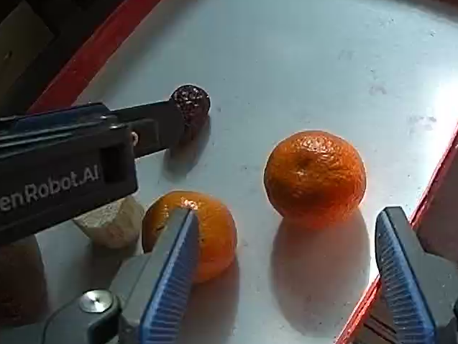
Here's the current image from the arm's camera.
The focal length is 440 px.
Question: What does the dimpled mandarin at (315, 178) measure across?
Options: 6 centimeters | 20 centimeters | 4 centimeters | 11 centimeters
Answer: 4 centimeters

